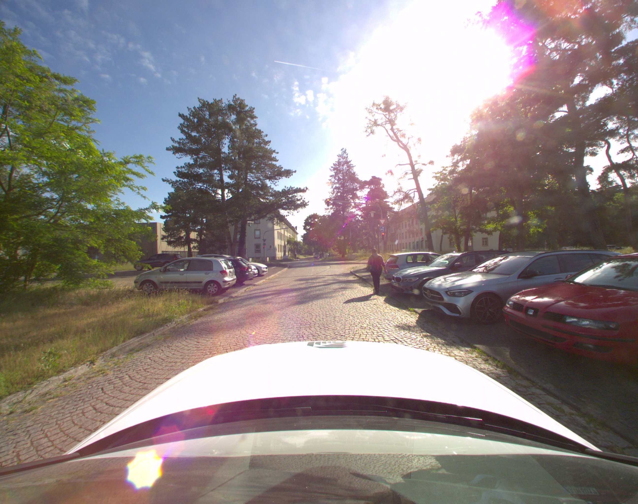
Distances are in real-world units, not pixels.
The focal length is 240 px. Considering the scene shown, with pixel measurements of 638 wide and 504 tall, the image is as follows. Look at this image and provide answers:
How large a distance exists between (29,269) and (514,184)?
62.0 ft

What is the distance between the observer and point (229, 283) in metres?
9.77

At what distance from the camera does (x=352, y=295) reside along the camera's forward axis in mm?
8487

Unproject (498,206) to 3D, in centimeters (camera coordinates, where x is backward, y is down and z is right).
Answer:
(-2256, -416, 1657)

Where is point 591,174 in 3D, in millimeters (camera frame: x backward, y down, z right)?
(-10335, -3262, 11589)

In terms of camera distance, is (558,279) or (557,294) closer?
(557,294)

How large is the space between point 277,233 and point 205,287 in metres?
53.9

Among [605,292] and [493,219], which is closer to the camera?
[605,292]

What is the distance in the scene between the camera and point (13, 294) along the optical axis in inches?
284

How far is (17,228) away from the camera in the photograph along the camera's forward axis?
21.8ft

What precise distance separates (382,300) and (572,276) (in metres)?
4.36

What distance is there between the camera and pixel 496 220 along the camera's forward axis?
24.2 metres

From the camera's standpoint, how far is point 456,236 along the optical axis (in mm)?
34317

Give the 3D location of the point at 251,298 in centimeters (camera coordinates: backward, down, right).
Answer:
(-842, 168, -254)

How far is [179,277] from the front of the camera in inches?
368

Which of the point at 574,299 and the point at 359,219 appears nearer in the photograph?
the point at 574,299

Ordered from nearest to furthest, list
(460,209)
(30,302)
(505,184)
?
(30,302) < (505,184) < (460,209)

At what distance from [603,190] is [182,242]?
56.3 meters

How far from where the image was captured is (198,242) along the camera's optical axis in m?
49.1

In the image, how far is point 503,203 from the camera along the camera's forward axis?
23.0 m

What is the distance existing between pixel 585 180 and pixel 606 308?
11.0 m

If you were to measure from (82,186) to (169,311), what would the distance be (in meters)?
5.41

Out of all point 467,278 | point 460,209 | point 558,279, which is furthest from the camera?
point 460,209
